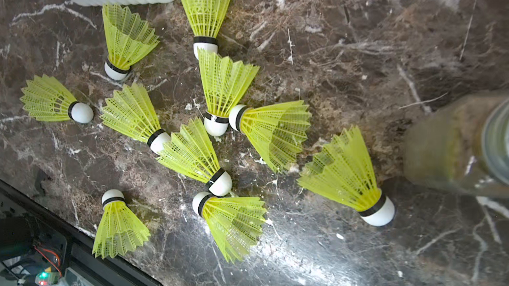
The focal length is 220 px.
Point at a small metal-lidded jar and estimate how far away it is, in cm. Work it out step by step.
Location: (477, 154)
Endpoints: (483, 93), (483, 196)
Size in pixels = 196 − 93 = 103 px
Physical size ≈ 4.9 cm
Depth = focal length × physical size / size in pixels = 220 × 4.9 / 103 = 10.5 cm
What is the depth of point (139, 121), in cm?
25.8
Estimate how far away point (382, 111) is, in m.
0.203
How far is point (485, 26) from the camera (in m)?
0.177
